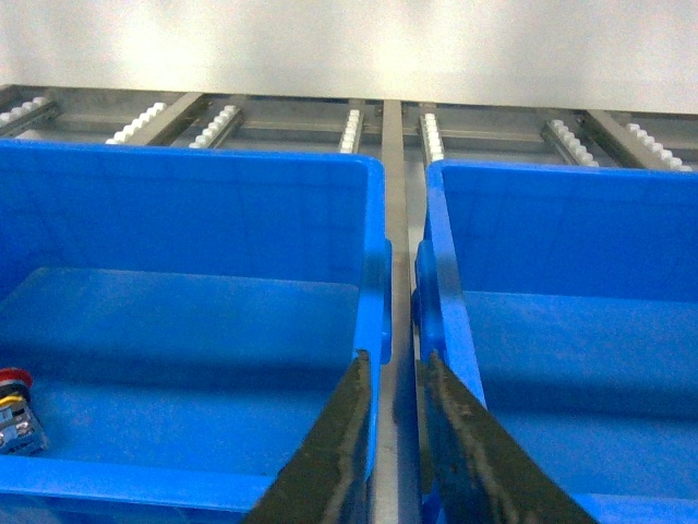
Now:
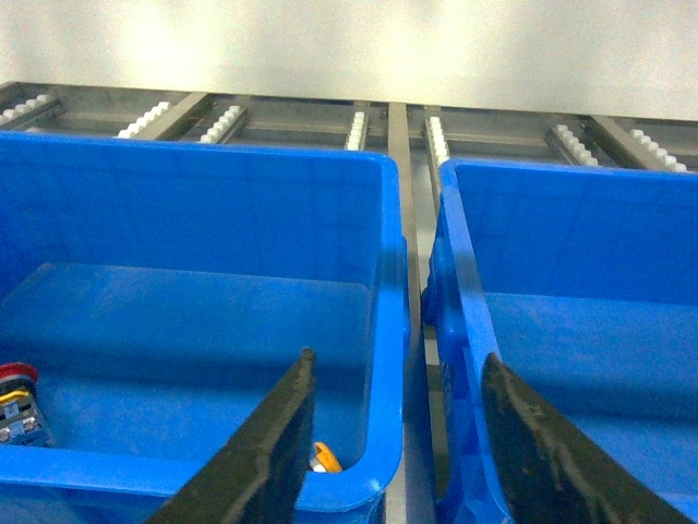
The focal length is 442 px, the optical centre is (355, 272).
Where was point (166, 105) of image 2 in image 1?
[161, 106]
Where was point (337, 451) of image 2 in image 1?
hidden
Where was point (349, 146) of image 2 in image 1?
[343, 145]
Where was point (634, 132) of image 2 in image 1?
[630, 126]
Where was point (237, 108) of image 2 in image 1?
[232, 108]
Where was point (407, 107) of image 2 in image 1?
[402, 104]
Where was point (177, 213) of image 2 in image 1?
[168, 217]
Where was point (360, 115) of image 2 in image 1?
[355, 113]
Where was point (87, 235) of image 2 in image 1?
[81, 239]
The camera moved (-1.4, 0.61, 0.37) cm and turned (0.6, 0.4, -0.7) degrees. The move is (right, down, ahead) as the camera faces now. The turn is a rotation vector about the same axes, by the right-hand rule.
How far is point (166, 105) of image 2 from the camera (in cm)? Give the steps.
Match in image 1: (161, 106)
Lens distortion: small
Without the rotation = (161, 106) rotated by (-0.6, -0.4, 0.7) degrees = (160, 108)
Shift in x = 160 − 166 = -6 px, too small to triangulate
Depth by eye ≈ 101.6 cm
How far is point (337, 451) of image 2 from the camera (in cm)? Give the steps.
Match in image 1: hidden, so can't triangulate
Depth by eye ≈ 36.3 cm
